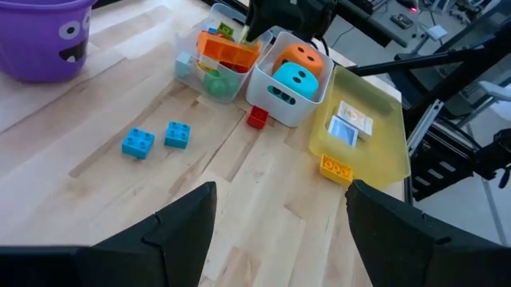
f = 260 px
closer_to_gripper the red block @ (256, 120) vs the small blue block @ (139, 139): the small blue block
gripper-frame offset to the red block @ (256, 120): 1.3 cm left / 6.0 cm down / 35.4 cm forward
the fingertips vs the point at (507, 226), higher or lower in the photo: higher
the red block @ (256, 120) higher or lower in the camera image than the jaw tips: higher
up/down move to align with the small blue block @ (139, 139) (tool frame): 5.7 cm down
